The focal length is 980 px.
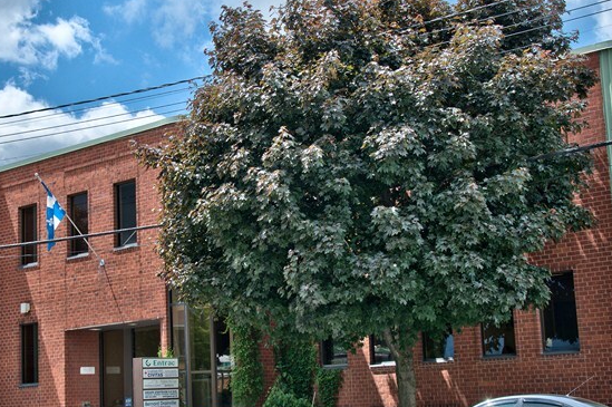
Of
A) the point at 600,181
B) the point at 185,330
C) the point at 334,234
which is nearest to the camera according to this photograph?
the point at 334,234

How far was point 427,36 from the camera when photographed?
1893cm

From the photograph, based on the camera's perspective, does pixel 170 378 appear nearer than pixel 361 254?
No

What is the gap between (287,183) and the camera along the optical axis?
1639cm

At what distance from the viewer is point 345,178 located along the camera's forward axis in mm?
16345

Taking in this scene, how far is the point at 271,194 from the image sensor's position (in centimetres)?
1616

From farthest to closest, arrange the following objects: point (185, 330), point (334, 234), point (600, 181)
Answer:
point (185, 330) > point (600, 181) > point (334, 234)

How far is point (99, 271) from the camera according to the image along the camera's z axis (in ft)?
87.9

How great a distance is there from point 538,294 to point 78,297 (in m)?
14.2

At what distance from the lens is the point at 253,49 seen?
61.4 ft

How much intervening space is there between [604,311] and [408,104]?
6405 mm

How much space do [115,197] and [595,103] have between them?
42.9 feet

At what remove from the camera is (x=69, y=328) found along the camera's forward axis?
89.1 ft

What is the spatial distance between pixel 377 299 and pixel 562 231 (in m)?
3.37

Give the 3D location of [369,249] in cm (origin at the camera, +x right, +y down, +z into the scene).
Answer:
(109, 78, 1687)

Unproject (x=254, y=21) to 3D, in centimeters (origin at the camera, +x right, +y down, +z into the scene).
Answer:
(-97, -344, 1872)

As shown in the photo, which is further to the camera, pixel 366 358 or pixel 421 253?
pixel 366 358

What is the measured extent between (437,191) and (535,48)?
3.48m

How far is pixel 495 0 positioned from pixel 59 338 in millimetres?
15270

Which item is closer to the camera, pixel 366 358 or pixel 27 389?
pixel 366 358

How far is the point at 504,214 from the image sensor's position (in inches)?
659

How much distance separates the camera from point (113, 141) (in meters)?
27.0

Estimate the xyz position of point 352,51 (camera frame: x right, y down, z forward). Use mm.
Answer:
(842, -2733, 17886)
